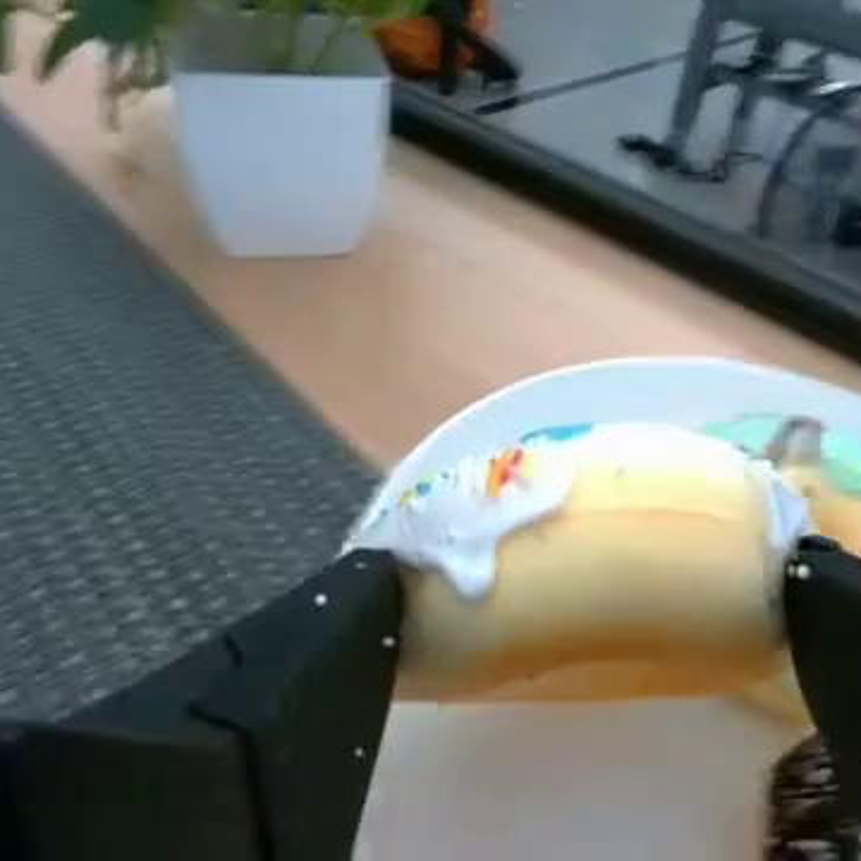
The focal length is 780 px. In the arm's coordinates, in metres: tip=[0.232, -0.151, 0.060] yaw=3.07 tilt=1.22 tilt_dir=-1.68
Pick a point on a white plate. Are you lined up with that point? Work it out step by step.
White plate: pixel (510, 780)
Where the gripper would land if lowered vertically: (592, 567)
Gap right in the picture ≈ -0.005 m
Gap up in the picture ≈ -0.001 m
Picture right, in the arm's axes = (cos(yaw), sin(yaw)) = (cos(3.07), sin(3.07)) = (-0.997, 0.072)
Picture up, in the arm's axes = (-sin(yaw), cos(yaw)) = (-0.072, -0.997)
Move = gap right × picture right + gap up × picture up = -0.005 × (-0.997, 0.072) + (-0.001) × (-0.072, -0.997) = (0.005, 0.001) m
Target = tip + move = (0.232, -0.151) + (0.005, 0.001) = (0.237, -0.150) m
Length of the move = √(0.005² + 0.001²) = 0.005 m
Lined up (within 0.02 m)? 0.005 < 0.02, so yes
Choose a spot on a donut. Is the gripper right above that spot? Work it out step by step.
Donut: pixel (591, 546)
Where the gripper would land if lowered vertically: (592, 567)
Gap right in the picture ≈ -0.003 m
Gap up in the picture ≈ -0.009 m, after correcting for the viewing angle (in raw pixels, the point is above the landing spot)
Picture right, in the arm's axes = (cos(yaw), sin(yaw)) = (cos(3.07), sin(3.07)) = (-0.997, 0.072)
Picture up, in the arm's axes = (-sin(yaw), cos(yaw)) = (-0.072, -0.997)
Move = gap right × picture right + gap up × picture up = -0.003 × (-0.997, 0.072) + (-0.009) × (-0.072, -0.997) = (0.004, 0.009) m
Target = tip + move = (0.232, -0.151) + (0.004, 0.009) = (0.236, -0.142) m
Length of the move = √(0.004² + 0.009²) = 0.010 m
Lined up (within 0.02 m)? 0.010 < 0.02, so yes
